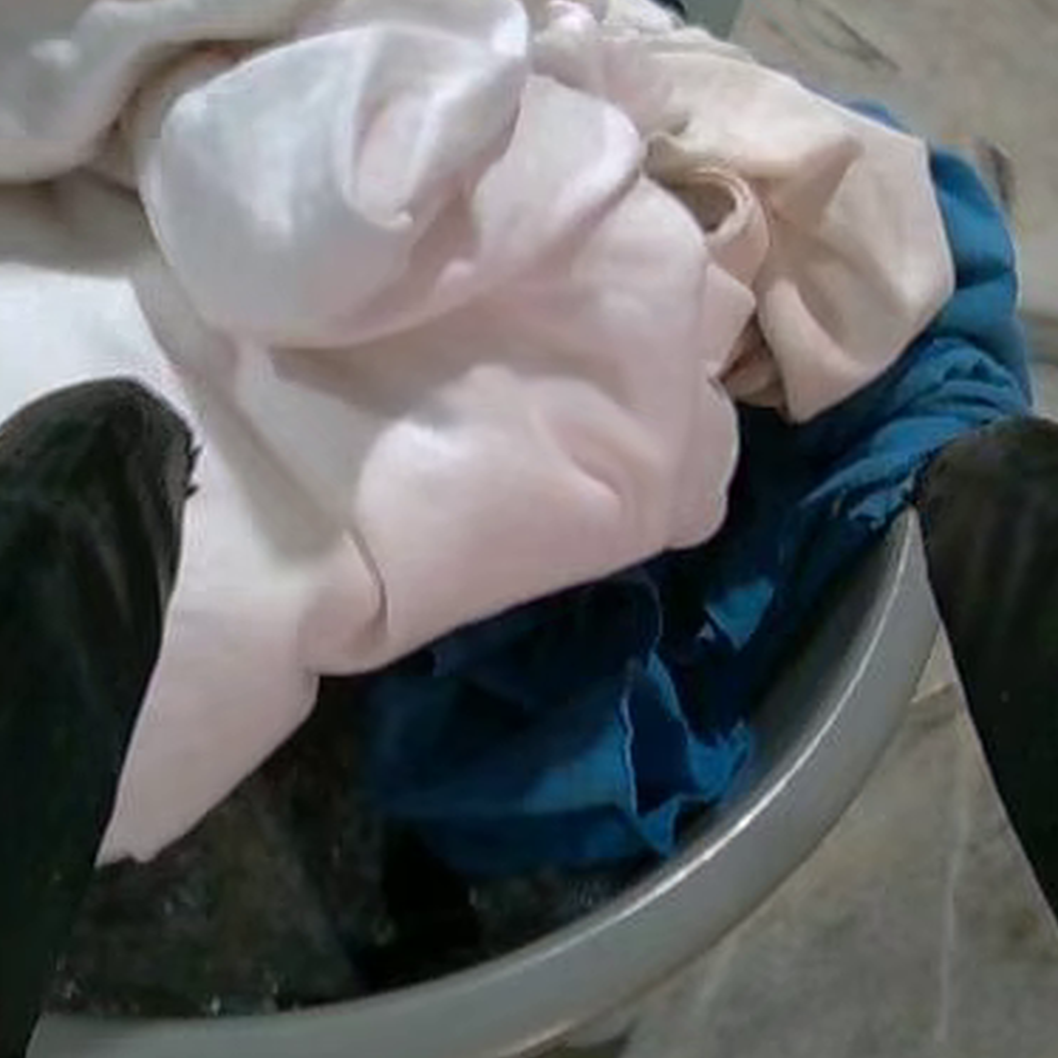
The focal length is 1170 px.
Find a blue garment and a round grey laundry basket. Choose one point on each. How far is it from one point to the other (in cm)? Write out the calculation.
Blue garment: pixel (553, 736), depth ~ 22.9 cm
Round grey laundry basket: pixel (827, 717), depth ~ 24.0 cm
Offset across the image ~ 5.7 cm
Depth offset = 24.0 - 22.9 = 1.1 cm
Total distance = sqrt(offset across the image**2 + depth offset**2) = sqrt(5.7**2 + 1.1**2) = 5.8 cm
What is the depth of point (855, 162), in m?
0.245
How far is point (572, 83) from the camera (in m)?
0.216
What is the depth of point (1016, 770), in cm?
8.6
